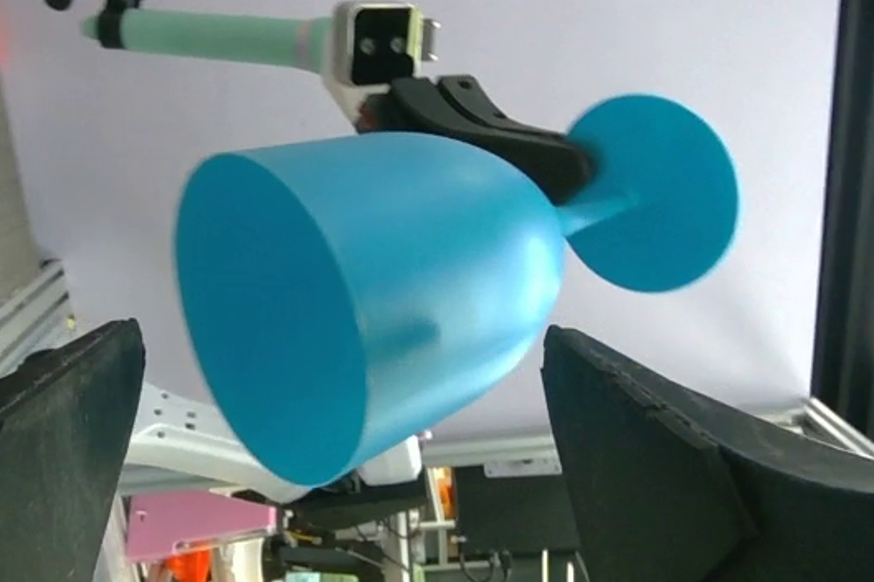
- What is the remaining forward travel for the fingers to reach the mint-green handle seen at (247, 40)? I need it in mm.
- approx. 366mm
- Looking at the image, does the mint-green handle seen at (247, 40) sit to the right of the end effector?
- nope
